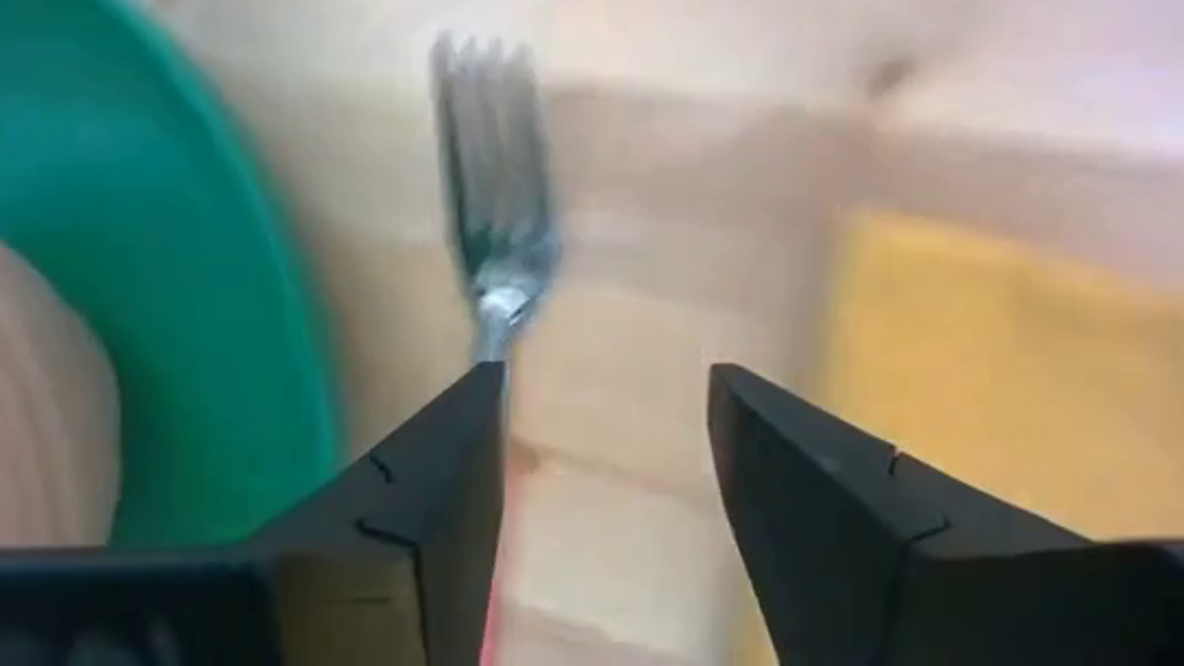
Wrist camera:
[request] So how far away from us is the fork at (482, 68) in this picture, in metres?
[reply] 0.165 m
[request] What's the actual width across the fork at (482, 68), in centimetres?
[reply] 2.5 cm
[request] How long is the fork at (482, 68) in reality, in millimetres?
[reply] 70 mm
